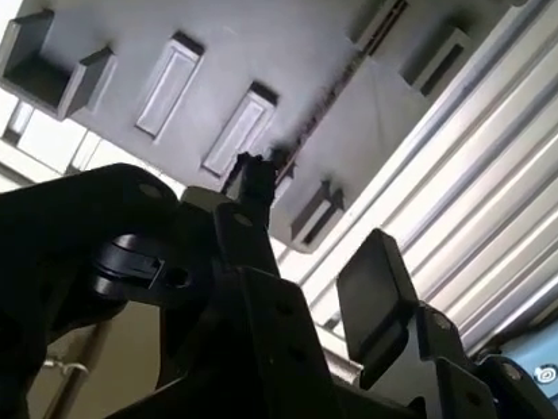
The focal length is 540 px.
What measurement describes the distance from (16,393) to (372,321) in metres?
0.08

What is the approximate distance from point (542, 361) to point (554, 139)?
143mm

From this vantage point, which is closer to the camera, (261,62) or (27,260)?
(27,260)

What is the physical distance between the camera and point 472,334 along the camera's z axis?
1.236 feet

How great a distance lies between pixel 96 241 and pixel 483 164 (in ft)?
0.92

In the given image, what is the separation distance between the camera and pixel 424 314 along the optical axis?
4.51 inches

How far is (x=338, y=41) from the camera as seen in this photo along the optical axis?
11.23 inches

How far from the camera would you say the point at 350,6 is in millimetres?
278

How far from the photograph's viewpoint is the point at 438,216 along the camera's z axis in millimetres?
337

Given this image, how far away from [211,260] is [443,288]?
288 millimetres

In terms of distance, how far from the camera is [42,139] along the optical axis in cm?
32.1

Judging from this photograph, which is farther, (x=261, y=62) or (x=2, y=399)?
(x=261, y=62)

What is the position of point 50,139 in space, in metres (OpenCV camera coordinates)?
(-0.134, -0.041, 0.321)

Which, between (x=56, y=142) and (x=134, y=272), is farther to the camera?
(x=56, y=142)

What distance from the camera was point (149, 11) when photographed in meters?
0.28

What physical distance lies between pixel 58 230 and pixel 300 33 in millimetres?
224

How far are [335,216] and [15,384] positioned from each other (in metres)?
0.26

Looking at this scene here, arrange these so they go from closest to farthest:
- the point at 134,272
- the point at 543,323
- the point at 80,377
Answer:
the point at 134,272, the point at 543,323, the point at 80,377

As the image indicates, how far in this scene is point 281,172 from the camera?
311mm

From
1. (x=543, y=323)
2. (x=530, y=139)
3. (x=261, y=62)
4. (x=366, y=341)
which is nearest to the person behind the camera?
(x=366, y=341)

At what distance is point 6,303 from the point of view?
0.228ft

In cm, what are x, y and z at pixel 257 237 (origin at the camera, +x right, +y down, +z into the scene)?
(-0.4, 0.6, 11.1)

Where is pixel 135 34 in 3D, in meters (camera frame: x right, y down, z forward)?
(-0.074, -0.091, 0.287)
